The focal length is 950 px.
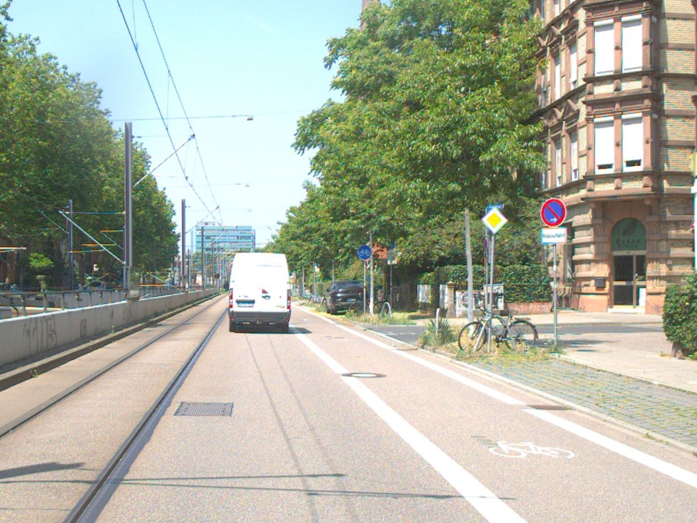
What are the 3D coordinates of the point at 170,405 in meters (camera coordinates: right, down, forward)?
(-2.28, 1.77, 12.06)

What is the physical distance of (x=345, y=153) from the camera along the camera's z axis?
132 ft

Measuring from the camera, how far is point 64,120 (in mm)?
76023

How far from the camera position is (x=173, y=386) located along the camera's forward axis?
14.6 m

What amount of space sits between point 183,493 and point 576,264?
37479mm

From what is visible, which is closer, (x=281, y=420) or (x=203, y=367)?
(x=281, y=420)

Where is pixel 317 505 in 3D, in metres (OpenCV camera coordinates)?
(-0.22, 1.67, 6.80)

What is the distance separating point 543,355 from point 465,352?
5.59 ft

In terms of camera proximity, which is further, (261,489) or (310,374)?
(310,374)

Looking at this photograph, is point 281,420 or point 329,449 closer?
point 329,449

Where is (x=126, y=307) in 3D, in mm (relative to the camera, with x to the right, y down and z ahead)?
(-7634, 1506, 32330)

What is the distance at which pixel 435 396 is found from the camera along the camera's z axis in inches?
535

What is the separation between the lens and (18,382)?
47.1 feet

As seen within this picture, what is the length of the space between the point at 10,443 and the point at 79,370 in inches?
317

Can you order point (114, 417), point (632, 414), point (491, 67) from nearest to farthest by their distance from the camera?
point (114, 417), point (632, 414), point (491, 67)

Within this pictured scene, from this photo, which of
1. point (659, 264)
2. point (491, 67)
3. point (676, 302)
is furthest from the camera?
point (659, 264)

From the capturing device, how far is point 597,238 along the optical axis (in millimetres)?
40794

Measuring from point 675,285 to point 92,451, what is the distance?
1415 cm

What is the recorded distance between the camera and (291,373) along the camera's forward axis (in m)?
16.6

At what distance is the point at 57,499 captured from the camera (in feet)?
21.7

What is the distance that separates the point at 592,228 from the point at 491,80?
19.5 m

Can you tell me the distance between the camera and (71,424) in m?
10.3

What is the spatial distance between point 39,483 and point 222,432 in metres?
2.86
